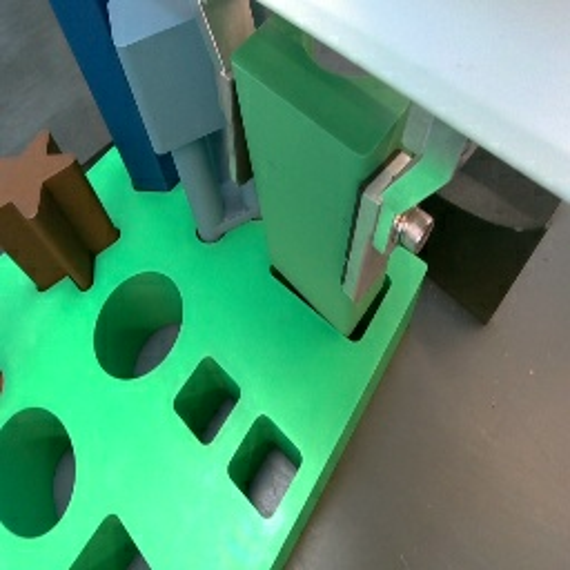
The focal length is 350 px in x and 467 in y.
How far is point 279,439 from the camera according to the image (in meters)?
0.186

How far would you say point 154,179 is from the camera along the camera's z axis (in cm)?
23.5

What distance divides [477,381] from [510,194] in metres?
0.117

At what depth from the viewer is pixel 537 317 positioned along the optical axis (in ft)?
0.749

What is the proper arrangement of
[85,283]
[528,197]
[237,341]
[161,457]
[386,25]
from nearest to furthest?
1. [386,25]
2. [161,457]
3. [237,341]
4. [85,283]
5. [528,197]

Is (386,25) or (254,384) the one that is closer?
(386,25)

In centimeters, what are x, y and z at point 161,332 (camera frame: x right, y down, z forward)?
(-8.3, 2.4, 24.8)

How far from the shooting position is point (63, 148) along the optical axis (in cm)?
32.3

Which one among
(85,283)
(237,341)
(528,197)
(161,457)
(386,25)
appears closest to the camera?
(386,25)

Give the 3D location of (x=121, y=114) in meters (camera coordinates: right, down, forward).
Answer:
(-0.093, -0.077, 0.205)

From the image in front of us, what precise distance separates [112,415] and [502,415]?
8.69 inches

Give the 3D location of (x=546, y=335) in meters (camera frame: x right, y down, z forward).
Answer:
(0.173, 0.023, 0.223)

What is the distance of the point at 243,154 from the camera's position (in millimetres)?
147

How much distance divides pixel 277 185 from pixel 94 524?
14.1 cm

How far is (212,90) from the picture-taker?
0.497 feet

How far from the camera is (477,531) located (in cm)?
18.3

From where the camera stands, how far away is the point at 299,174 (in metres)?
0.123

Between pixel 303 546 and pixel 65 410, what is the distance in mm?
139

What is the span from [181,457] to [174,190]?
5.37 inches

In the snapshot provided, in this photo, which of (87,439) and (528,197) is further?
(528,197)

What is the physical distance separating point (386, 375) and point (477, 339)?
63 mm

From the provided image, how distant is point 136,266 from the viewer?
21.7 cm

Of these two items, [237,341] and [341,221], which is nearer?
[341,221]
